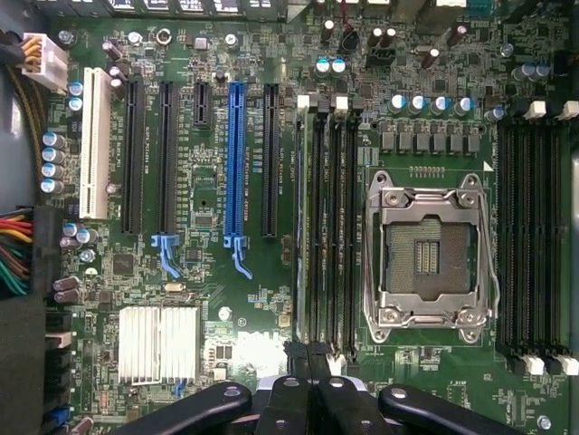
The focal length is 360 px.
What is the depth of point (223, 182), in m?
0.217
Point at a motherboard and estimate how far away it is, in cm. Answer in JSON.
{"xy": [340, 177], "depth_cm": 21.7}
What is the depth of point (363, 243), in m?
0.216
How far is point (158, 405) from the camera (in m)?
0.213
